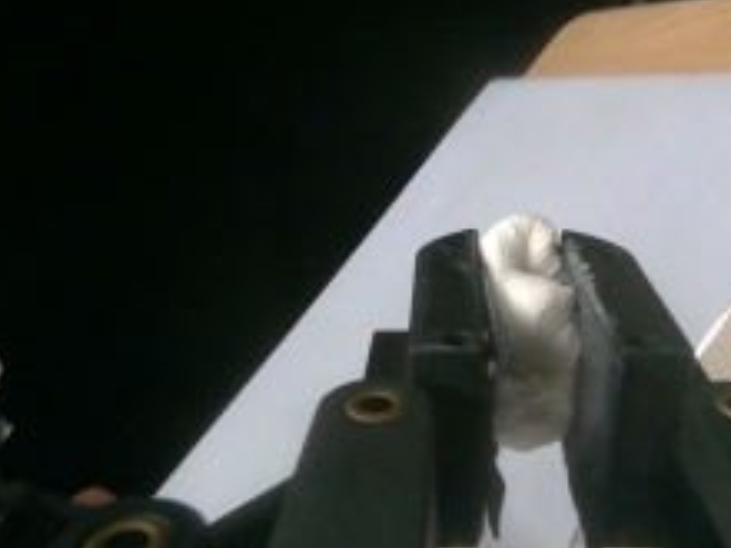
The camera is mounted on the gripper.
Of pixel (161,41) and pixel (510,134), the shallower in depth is pixel (510,134).
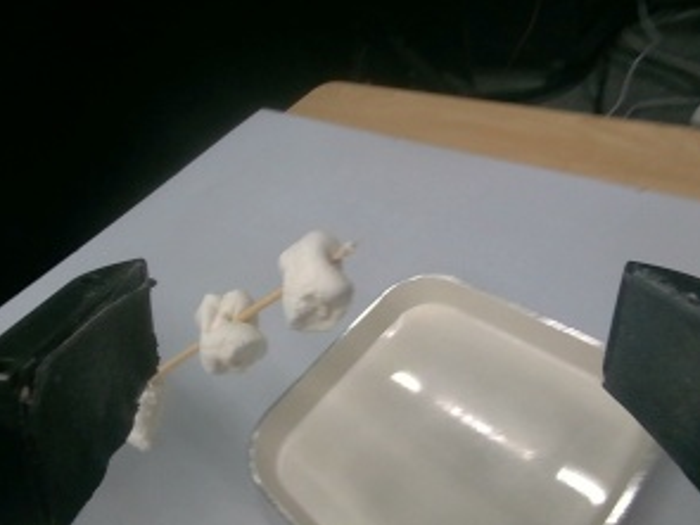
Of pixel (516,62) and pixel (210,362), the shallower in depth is pixel (210,362).
